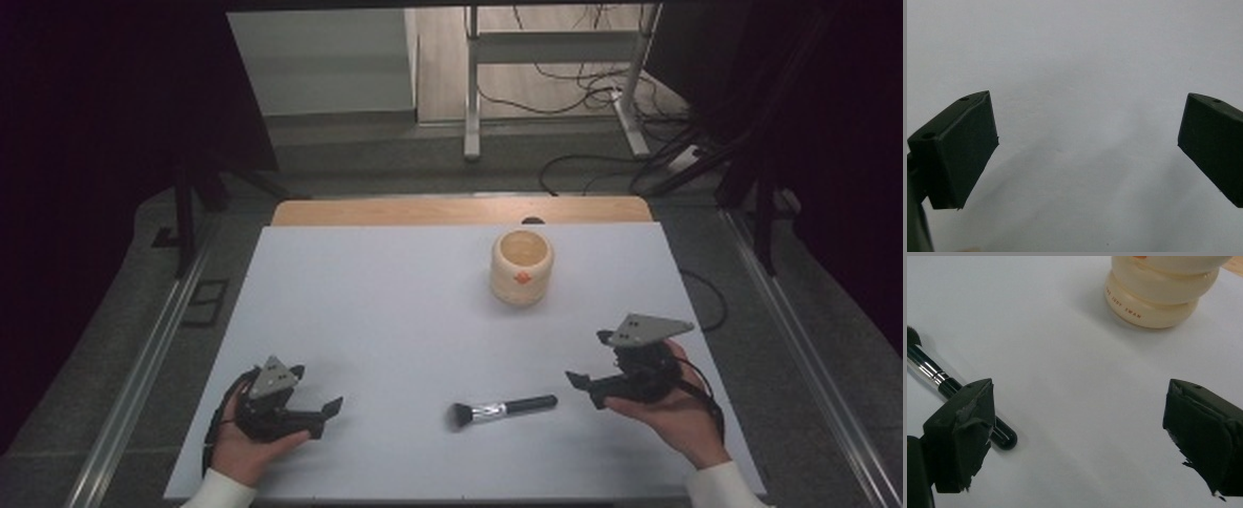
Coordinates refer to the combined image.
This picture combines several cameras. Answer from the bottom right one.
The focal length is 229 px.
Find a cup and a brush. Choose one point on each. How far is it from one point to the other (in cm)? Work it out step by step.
Cup: pixel (1156, 296), depth ≈ 21.0 cm
Brush: pixel (925, 363), depth ≈ 19.4 cm
Offset in the image plane ≈ 21.4 cm
Depth offset = 21.0 - 19.4 = 1.6 cm
Distance = √(offset in the image plane² + depth offset²) = √(21.4² + 1.6²) = 21.5 cm
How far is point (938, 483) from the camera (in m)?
0.07
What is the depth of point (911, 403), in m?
0.20
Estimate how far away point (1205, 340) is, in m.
0.24
